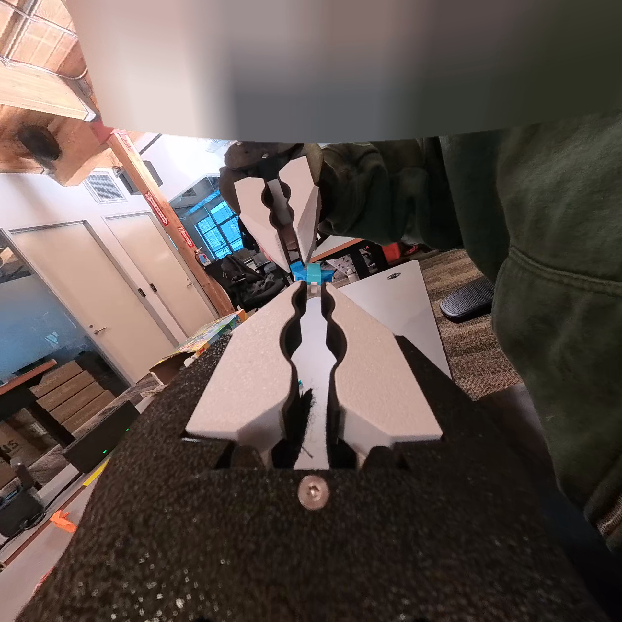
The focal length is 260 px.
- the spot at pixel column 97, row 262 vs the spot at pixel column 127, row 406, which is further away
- The spot at pixel column 97, row 262.
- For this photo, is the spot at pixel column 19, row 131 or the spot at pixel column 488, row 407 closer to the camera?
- The spot at pixel column 488, row 407.
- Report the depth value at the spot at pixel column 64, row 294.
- 3.43 meters.
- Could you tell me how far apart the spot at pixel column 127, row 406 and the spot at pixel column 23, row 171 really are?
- 4.74 meters.
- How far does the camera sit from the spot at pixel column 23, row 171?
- 3.34 meters.
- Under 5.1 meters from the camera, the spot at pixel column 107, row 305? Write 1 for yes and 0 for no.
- 1
